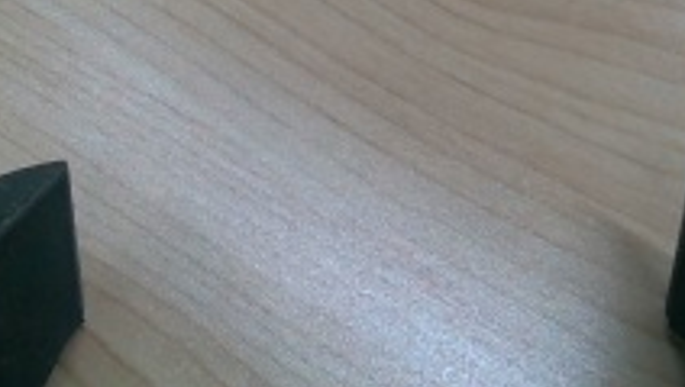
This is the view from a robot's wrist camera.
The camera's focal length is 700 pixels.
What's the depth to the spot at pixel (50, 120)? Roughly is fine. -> 11 centimeters
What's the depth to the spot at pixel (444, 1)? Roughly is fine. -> 13 centimeters
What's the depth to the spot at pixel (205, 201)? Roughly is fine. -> 11 centimeters
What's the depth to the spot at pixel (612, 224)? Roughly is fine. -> 11 centimeters
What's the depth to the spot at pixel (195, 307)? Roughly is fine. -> 10 centimeters
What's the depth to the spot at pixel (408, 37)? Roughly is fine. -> 12 centimeters
